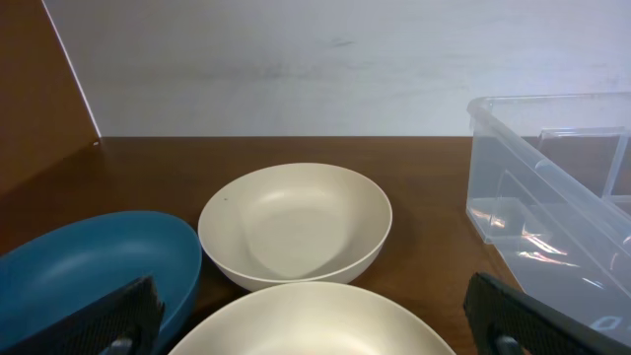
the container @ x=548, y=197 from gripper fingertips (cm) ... 22.4
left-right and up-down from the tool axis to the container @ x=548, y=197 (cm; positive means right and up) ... 17.3, -4.5
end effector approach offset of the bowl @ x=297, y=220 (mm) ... 263
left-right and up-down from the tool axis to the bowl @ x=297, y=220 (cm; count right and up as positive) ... -2.4, -15.0
